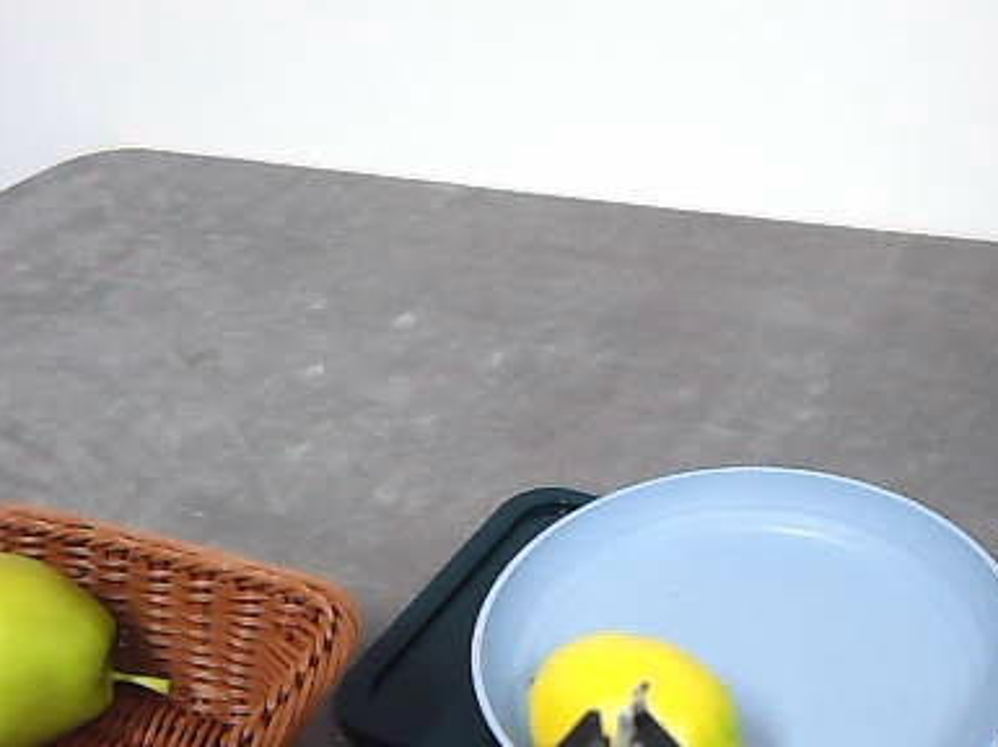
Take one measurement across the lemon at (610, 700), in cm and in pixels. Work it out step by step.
Real size ≈ 7.2 cm
Edge pixels: (528, 687), (736, 721)
Size in pixels = √((736 - 528)² + (721 - 687)²) = 211 px
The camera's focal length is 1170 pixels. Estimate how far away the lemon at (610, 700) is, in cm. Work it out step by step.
Distance = focal length · real size / size in pixels = 1170 · 7.2 / 211 = 39.9 cm
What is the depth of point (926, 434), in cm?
57.2
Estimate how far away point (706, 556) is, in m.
0.486
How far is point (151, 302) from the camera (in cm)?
76.1
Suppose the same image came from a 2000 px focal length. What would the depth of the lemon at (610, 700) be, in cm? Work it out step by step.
Distance = focal length · real size / size in pixels = 2000 · 7.2 / 211 = 68.2 cm
